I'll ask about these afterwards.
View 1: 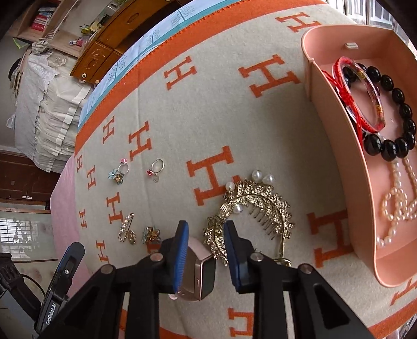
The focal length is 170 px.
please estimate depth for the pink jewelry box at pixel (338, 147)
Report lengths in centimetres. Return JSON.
{"result_cm": 8.5}
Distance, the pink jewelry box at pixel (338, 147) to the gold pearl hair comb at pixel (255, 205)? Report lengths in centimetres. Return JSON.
{"result_cm": 7.7}
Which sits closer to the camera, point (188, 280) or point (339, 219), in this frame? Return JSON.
{"result": "point (339, 219)"}
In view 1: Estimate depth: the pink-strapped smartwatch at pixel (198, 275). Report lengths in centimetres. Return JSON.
{"result_cm": 11.3}
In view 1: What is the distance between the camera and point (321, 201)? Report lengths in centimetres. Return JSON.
{"result_cm": 9.9}
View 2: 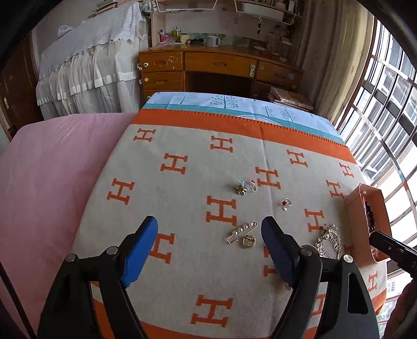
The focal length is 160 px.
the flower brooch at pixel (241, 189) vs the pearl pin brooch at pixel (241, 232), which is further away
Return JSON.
{"result": "flower brooch"}
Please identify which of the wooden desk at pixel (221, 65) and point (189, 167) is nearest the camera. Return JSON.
{"result": "point (189, 167)"}
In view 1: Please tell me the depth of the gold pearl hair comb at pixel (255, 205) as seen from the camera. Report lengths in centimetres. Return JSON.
{"result_cm": 12.3}
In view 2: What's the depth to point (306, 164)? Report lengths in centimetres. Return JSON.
{"result_cm": 30.8}
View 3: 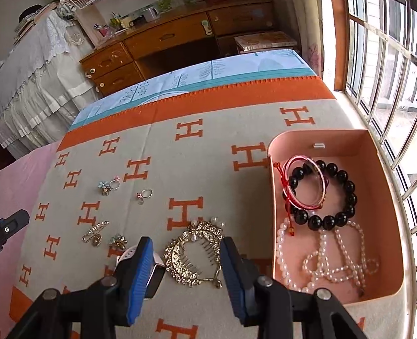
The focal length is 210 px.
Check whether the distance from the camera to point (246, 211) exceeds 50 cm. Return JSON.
{"result": false}
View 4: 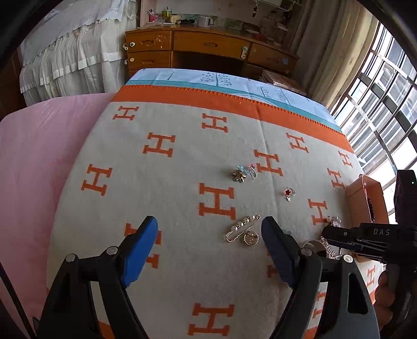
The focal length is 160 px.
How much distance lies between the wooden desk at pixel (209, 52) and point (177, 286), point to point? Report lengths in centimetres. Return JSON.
{"result_cm": 113.8}
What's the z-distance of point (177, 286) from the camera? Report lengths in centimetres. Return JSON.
{"result_cm": 14.2}
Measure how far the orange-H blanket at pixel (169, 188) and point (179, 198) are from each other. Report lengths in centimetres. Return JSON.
{"result_cm": 1.8}
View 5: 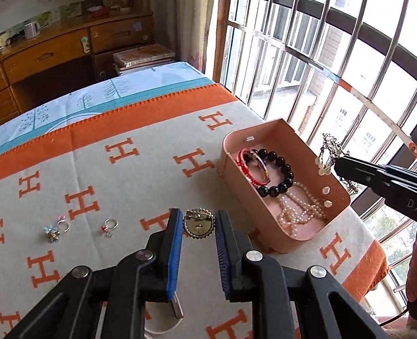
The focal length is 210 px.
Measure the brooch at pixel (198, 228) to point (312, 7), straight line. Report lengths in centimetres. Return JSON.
{"result_cm": 73.3}
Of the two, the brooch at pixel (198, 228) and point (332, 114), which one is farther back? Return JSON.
{"result": "point (332, 114)"}
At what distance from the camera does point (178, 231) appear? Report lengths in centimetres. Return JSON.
{"result_cm": 9.9}
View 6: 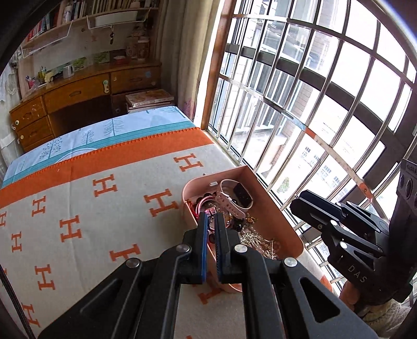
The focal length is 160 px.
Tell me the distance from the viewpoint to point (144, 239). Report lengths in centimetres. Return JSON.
{"result_cm": 20.9}
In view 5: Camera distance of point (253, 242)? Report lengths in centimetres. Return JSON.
{"result_cm": 24.5}
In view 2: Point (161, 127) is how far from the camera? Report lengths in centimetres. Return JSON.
{"result_cm": 35.6}
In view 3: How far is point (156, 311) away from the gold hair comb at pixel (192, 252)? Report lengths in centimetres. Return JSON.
{"result_cm": 7.9}
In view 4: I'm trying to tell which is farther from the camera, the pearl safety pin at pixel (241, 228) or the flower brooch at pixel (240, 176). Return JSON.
{"result": "flower brooch"}
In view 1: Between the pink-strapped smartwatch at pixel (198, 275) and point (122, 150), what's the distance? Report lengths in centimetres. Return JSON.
{"result_cm": 20.1}
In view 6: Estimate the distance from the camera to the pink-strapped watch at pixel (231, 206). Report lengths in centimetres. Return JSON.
{"result_cm": 23.6}
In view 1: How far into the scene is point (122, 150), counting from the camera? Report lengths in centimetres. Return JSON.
{"result_cm": 22.6}
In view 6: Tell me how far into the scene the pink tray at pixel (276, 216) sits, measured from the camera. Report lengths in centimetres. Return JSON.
{"result_cm": 23.3}
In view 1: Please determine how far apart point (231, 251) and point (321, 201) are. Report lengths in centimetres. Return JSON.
{"result_cm": 7.5}
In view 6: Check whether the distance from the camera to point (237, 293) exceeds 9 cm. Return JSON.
{"result": true}
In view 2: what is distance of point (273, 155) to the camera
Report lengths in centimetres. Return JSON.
{"result_cm": 31.7}
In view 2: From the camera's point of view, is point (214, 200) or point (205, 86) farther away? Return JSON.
{"result": "point (205, 86)"}
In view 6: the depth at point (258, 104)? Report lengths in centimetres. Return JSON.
{"result_cm": 64.1}
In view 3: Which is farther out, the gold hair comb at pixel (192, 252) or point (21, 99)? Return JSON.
{"result": "point (21, 99)"}
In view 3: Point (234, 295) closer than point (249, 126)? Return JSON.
{"result": true}
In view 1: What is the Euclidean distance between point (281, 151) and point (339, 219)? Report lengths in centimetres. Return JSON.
{"result_cm": 6.9}
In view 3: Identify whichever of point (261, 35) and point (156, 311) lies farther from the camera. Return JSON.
{"result": "point (261, 35)"}
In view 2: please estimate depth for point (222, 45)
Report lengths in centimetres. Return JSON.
{"result_cm": 99.4}
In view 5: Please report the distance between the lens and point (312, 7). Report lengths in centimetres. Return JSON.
{"result_cm": 46.5}
